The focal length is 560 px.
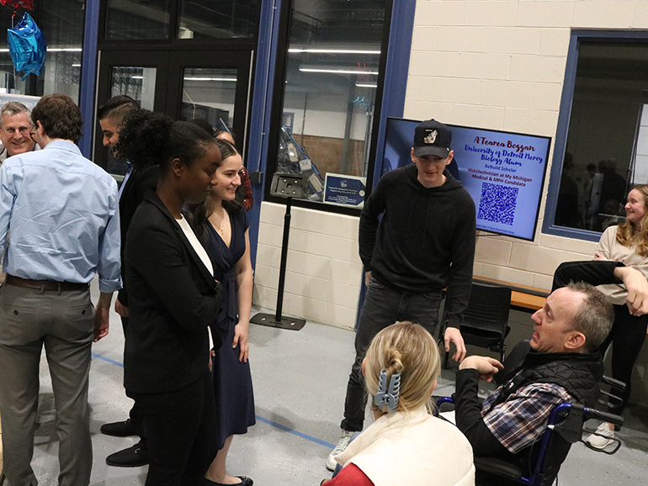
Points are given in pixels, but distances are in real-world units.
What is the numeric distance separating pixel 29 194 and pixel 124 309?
64cm

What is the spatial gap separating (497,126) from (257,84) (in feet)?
7.12

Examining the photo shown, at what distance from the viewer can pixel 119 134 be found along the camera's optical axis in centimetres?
168

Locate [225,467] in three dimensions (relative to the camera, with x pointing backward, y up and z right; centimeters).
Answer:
(-249, -100, -44)

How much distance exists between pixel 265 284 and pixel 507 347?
7.05ft

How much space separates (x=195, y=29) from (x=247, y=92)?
3.50ft

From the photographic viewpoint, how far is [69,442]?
2.08 m

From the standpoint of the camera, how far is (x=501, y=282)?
4.09 metres

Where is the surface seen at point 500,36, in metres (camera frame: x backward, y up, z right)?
(-4.04, 1.49, 1.27)

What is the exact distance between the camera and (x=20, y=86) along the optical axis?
735 centimetres

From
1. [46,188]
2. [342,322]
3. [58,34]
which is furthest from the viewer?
[58,34]

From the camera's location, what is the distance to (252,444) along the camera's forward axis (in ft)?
9.04

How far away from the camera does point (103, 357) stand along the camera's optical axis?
3631 mm

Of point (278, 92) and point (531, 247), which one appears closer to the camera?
point (531, 247)

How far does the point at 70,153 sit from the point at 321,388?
2126 mm

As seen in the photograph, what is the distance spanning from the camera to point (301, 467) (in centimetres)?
261

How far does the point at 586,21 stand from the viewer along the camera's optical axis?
3.79 metres

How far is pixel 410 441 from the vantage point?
121 centimetres

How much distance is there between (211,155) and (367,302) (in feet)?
4.41

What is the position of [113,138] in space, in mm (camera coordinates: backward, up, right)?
(-2441, 458, -921)

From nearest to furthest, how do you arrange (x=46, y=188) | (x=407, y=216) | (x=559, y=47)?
(x=46, y=188) → (x=407, y=216) → (x=559, y=47)

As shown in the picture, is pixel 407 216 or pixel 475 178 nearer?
pixel 407 216

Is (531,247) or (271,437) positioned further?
(531,247)
